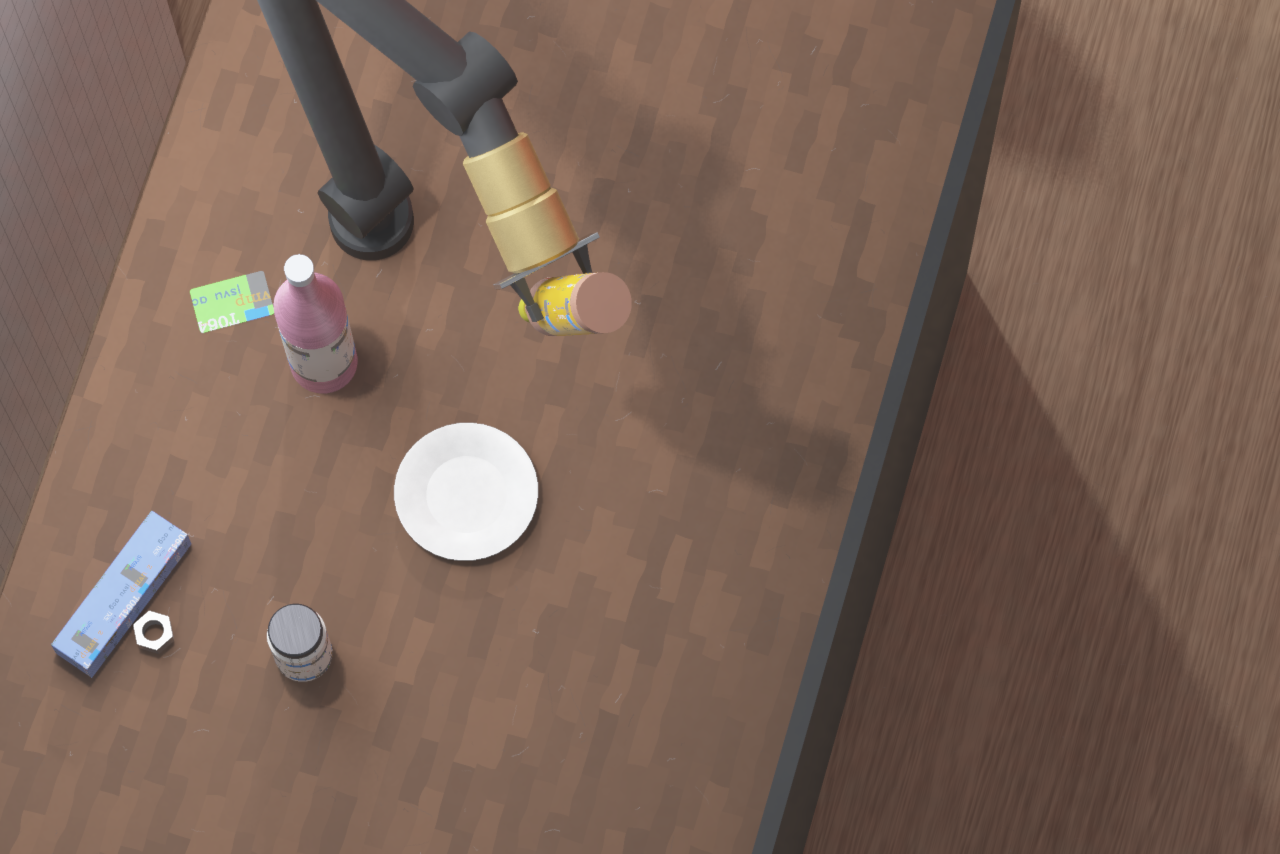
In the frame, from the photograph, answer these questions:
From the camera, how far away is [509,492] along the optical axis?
4.332 m

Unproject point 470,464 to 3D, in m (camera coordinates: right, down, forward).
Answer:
(-0.188, 0.042, 4.344)

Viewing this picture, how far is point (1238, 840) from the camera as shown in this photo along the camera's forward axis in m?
5.147

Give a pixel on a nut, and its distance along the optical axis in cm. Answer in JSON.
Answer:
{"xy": [148, 622], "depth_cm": 428.1}

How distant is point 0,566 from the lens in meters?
5.243

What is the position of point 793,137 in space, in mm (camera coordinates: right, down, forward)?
(175, -331, 4465)

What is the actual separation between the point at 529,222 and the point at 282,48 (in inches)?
12.49

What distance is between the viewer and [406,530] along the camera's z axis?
430.8 cm

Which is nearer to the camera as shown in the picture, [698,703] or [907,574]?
[698,703]

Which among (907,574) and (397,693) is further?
(907,574)

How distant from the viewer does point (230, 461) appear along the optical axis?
435.2 centimetres

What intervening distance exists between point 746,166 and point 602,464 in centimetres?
39.1

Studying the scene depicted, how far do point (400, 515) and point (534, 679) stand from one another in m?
0.236

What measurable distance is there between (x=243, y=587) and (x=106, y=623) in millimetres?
157

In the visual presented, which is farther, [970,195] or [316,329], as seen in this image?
[970,195]

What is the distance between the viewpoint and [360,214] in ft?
14.140

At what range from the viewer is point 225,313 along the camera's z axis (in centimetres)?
440.5

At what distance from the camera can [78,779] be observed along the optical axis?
424.2 cm
